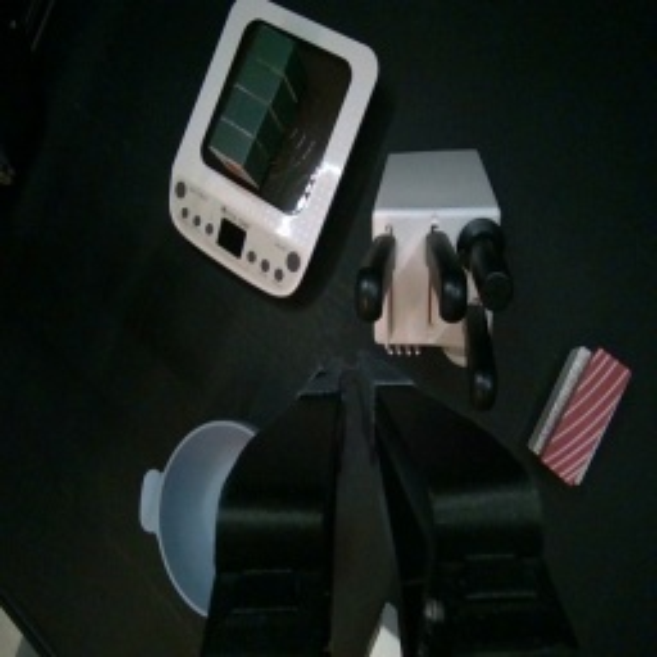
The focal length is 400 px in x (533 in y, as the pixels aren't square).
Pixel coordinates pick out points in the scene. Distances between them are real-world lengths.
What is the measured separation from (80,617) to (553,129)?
540mm

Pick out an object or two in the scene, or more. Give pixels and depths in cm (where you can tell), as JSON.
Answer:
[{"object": "cleaver", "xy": [481, 360], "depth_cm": 18.6}, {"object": "knife block", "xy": [442, 237]}]

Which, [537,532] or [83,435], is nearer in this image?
[537,532]

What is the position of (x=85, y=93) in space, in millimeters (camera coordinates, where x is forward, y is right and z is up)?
(444, -272, 194)

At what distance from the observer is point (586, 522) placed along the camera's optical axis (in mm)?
294

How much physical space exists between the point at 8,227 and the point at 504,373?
530mm

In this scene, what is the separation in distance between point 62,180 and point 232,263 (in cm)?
23.3

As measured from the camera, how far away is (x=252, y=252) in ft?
1.166

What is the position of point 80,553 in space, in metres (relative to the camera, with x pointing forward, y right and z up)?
(0.390, -0.244, -0.166)

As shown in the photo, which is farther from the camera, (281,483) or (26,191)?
(26,191)

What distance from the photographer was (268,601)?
69 mm

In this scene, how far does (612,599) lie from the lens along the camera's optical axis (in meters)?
0.286

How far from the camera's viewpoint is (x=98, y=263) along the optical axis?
418mm

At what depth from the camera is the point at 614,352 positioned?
0.302 m

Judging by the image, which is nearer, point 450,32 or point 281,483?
point 281,483

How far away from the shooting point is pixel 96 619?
38.0 centimetres

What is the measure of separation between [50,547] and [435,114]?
0.483m

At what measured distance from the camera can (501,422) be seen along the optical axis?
0.315 meters
